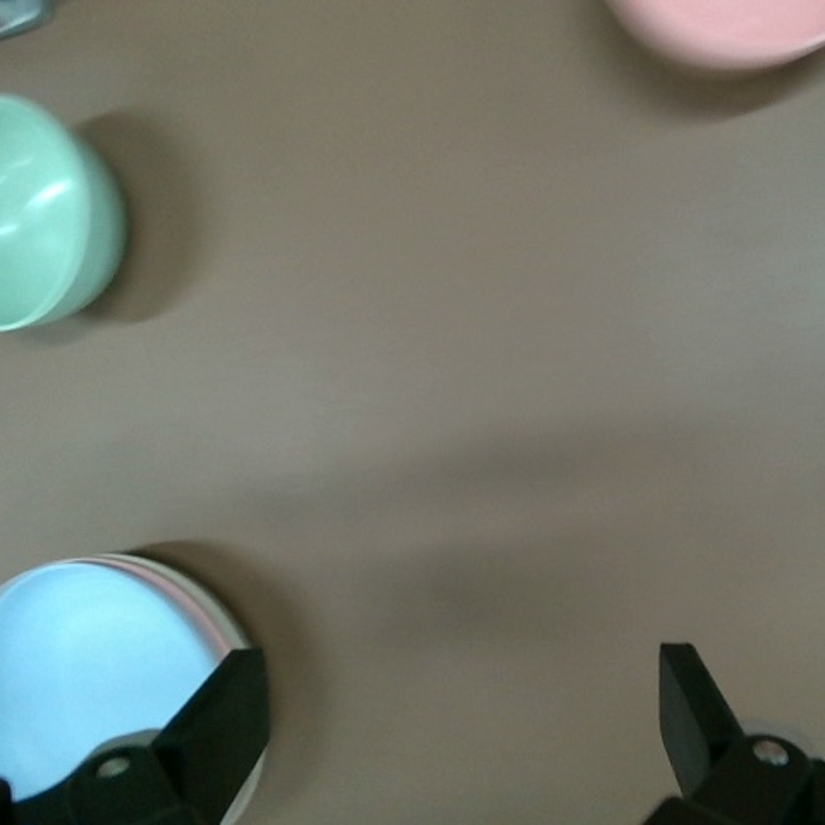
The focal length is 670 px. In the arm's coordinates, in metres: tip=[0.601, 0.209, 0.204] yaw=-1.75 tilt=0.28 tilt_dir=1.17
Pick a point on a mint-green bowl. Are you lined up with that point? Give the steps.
Mint-green bowl: pixel (40, 213)
Spot straight below the gripper: (588, 501)
Offset right in the image ≈ -0.333 m
Offset up in the image ≈ 0.176 m
Image right, in the arm's axes = (cos(yaw), sin(yaw)) = (cos(-1.75), sin(-1.75)) = (-0.178, -0.984)
Image up, in the arm's axes = (-sin(yaw), cos(yaw)) = (0.984, -0.178)
Move = offset right × image right + offset up × image up = -0.333 × (-0.178, -0.984) + 0.176 × (0.984, -0.178) = (0.232, 0.296) m
Target = tip + move = (0.601, 0.209) + (0.232, 0.296) = (0.833, 0.505) m
Distance to move = √(0.232² + 0.296²) = 0.376 m
Lined up (within 0.02 m)? 0.376 ≥ 0.02, so no
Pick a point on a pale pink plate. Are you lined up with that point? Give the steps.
Pale pink plate: pixel (700, 33)
Spot straight below the gripper: (588, 501)
Offset right in the image ≈ 0.059 m
Offset up in the image ≈ 0.229 m
Image right, in the arm's axes = (cos(yaw), sin(yaw)) = (cos(-1.75), sin(-1.75)) = (-0.178, -0.984)
Image up, in the arm's axes = (-sin(yaw), cos(yaw)) = (0.984, -0.178)
Move = offset right × image right + offset up × image up = 0.059 × (-0.178, -0.984) + 0.229 × (0.984, -0.178) = (0.215, -0.099) m
Target = tip + move = (0.601, 0.209) + (0.215, -0.099) = (0.816, 0.110) m
Distance to move = √(0.215² + (-0.099)²) = 0.237 m
Lined up (within 0.02 m)? 0.237 ≥ 0.02, so no
